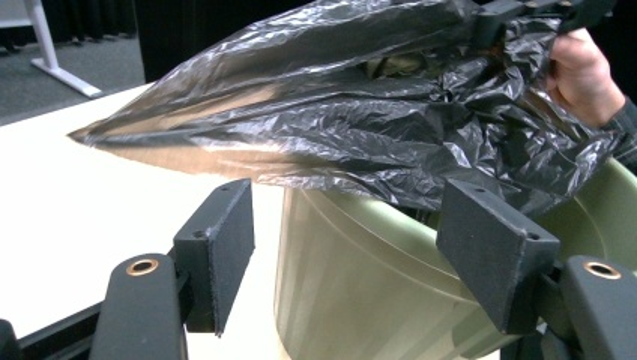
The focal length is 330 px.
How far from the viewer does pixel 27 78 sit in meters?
1.682

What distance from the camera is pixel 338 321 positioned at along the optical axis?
0.618ft

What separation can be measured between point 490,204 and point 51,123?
0.523 m

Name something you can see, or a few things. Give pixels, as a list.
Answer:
- bag (353, 128)

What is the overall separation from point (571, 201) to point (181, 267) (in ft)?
0.807

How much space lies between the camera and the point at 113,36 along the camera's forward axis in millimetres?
2284

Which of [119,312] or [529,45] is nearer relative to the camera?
[119,312]

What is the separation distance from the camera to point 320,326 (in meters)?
0.203

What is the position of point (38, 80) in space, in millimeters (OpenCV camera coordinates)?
(-1467, -525, 1694)

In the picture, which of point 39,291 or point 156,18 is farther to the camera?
point 156,18

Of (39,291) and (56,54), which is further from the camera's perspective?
(56,54)

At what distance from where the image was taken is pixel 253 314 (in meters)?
0.283

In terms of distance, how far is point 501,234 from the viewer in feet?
0.242

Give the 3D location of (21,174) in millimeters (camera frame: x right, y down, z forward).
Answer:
(-317, -6, 346)

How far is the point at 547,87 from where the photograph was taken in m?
0.318

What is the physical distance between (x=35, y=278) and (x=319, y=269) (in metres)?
0.250

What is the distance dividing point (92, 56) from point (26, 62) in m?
0.322

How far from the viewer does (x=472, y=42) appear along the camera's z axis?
0.233 m
